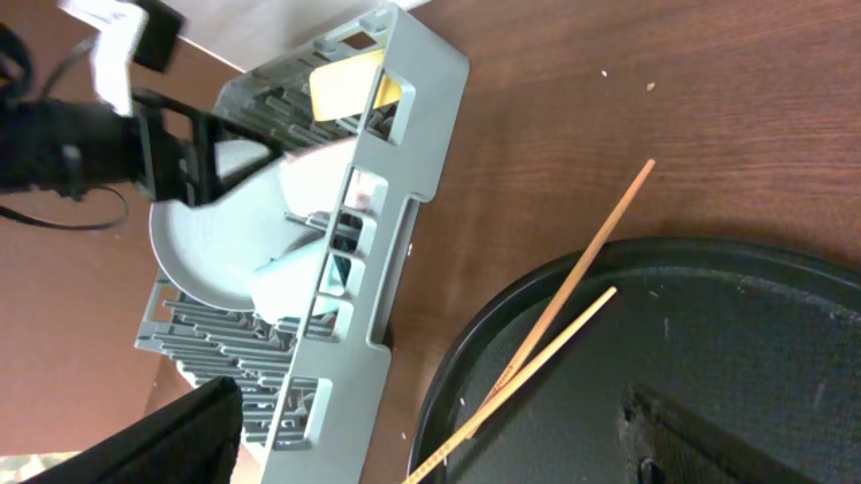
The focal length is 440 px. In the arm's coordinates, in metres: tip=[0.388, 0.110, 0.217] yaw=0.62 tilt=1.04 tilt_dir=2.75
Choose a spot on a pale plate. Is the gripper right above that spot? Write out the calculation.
Pale plate: at (202, 249)
Going straight down, the gripper lands at: (689, 414)
Offset right in the image ≈ -0.401 m
Offset up in the image ≈ 0.163 m
Image right, in the arm's axes = (cos(yaw), sin(yaw)) = (cos(0.62), sin(0.62)) = (0.814, 0.581)
Image up, in the arm's axes = (-sin(yaw), cos(yaw)) = (-0.581, 0.814)
Move = offset right × image right + offset up × image up = -0.401 × (0.814, 0.581) + 0.163 × (-0.581, 0.814) = (-0.421, -0.100) m
New position = tip + move = (0.388, 0.110) + (-0.421, -0.100) = (-0.033, 0.010) m
Distance to move = √((-0.421)² + (-0.100)²) = 0.433 m
Lined up (within 0.02 m)? 0.433 ≥ 0.02, so no
